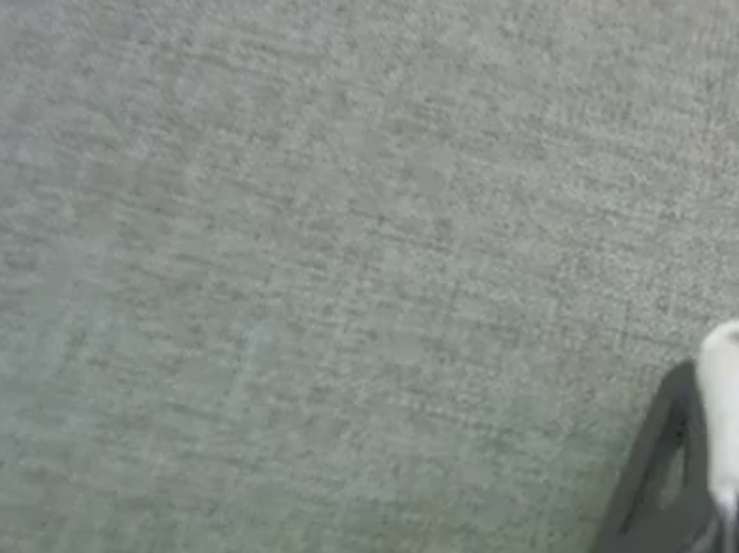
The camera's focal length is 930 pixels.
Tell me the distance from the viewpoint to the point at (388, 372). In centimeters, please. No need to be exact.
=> 11 centimeters.
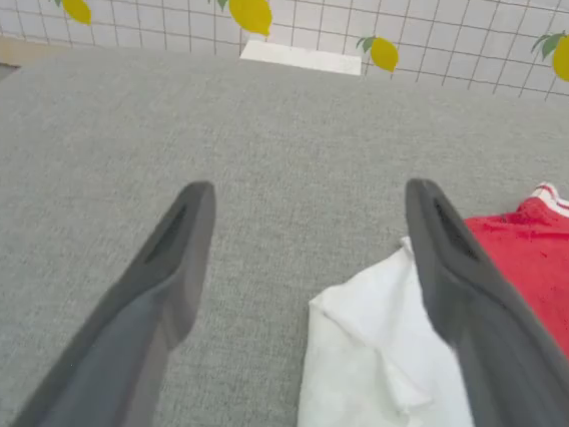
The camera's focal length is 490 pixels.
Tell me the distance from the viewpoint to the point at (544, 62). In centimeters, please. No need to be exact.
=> 85 centimeters.
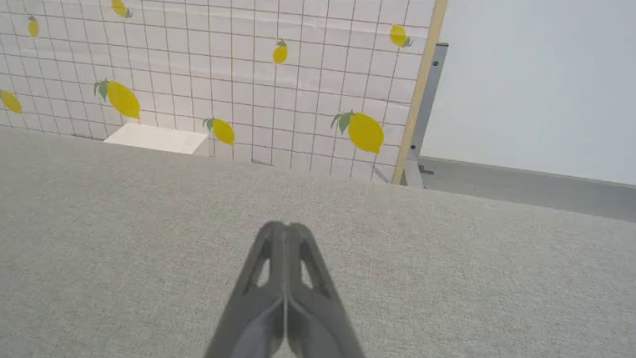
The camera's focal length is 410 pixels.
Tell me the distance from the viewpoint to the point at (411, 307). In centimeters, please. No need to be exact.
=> 29 centimeters.
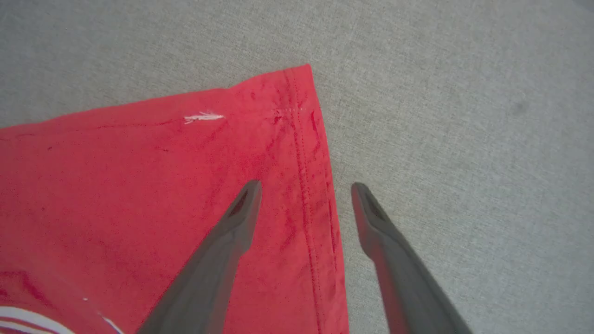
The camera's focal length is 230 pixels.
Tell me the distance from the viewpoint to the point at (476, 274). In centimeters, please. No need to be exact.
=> 17 centimeters.
